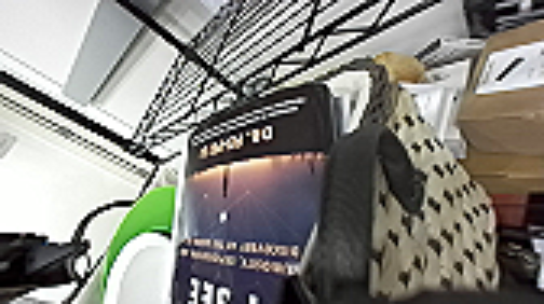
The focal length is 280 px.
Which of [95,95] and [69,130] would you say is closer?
[95,95]

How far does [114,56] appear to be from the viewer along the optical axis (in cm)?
93.4

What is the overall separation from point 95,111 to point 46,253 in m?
1.304

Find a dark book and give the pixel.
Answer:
(250, 202)

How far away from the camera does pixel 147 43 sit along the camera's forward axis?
89.4 centimetres

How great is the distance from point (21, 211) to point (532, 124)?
297.6 centimetres

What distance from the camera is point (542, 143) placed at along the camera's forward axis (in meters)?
0.385

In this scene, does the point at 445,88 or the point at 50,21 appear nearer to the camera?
the point at 445,88

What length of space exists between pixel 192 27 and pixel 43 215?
237.7 cm

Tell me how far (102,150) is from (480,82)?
2.702 metres

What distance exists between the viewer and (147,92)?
3.808 feet

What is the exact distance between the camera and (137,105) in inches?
50.67

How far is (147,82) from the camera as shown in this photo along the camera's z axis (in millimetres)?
1098

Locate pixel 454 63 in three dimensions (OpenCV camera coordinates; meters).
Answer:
(0.345, -0.166, 0.509)

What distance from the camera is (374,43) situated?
24.63 inches

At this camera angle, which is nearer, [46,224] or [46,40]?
[46,40]

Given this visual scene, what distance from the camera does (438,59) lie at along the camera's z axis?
0.523 meters

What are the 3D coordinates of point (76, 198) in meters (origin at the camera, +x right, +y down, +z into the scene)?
(-1.628, 0.386, 2.434)
